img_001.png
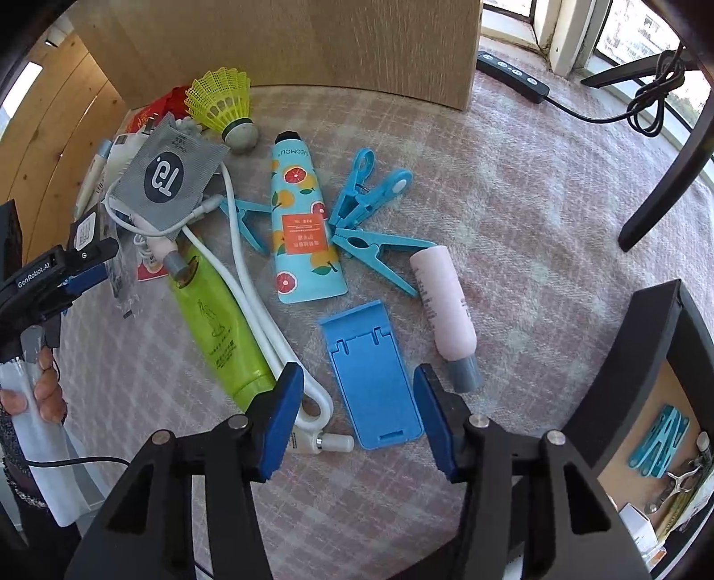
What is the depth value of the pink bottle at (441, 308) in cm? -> Around 12.2 cm.
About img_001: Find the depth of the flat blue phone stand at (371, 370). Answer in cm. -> About 13.8 cm from the camera.
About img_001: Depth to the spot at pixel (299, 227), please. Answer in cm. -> Roughly 14.2 cm from the viewpoint.
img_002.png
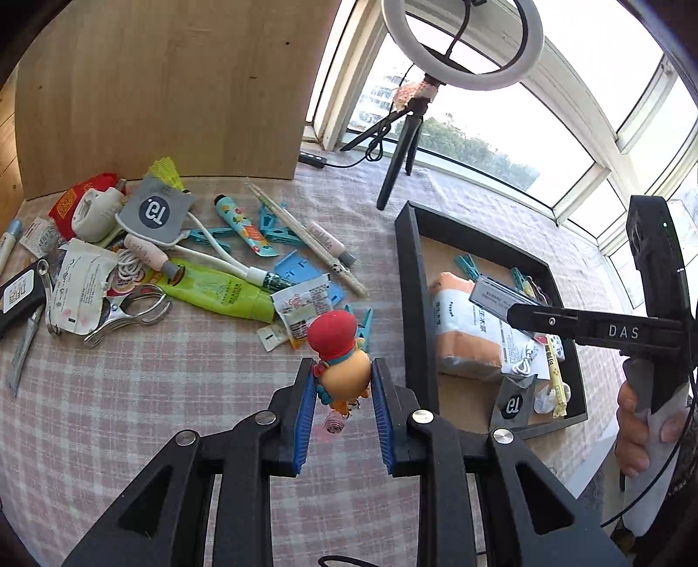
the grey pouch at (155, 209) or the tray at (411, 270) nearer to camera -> It's the grey pouch.
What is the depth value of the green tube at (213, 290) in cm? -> 23.8 cm or so.
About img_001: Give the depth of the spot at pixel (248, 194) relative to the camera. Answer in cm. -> I'd estimate 17.3 cm.
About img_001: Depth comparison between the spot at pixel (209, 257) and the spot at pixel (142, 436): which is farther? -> I think the spot at pixel (142, 436).
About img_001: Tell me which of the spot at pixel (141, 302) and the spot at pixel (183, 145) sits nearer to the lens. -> The nearer one is the spot at pixel (183, 145).
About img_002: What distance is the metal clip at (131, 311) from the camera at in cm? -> The camera is 20.6 cm from the metal clip at (131, 311).
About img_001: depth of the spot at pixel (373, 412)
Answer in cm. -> Depth: 13.5 cm.
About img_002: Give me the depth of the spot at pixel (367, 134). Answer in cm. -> It's 40.3 cm away.
